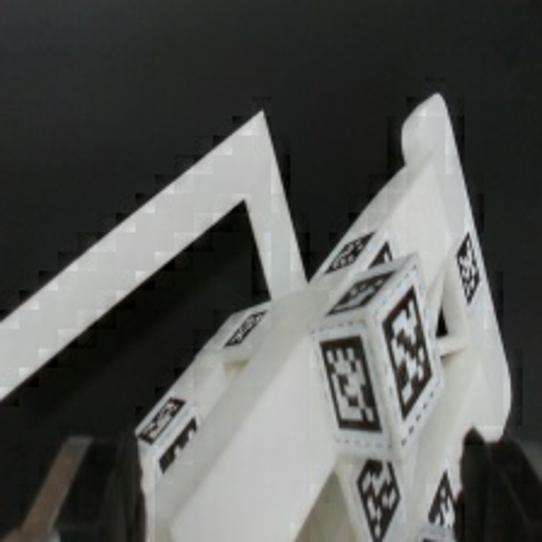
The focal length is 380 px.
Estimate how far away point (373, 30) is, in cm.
24.2
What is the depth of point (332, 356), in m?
0.141
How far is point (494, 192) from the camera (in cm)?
25.6
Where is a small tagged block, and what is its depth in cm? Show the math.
Location: (376, 344)
Endpoints: (325, 374), (434, 350)
Span in pixels = sqrt((434 - 325)**2 + (374 - 350)**2) = 112 px
Real span ~ 4.0 cm
Depth = focal length * real span / span in pixels = 380 * 4.0 / 112 = 13.6 cm
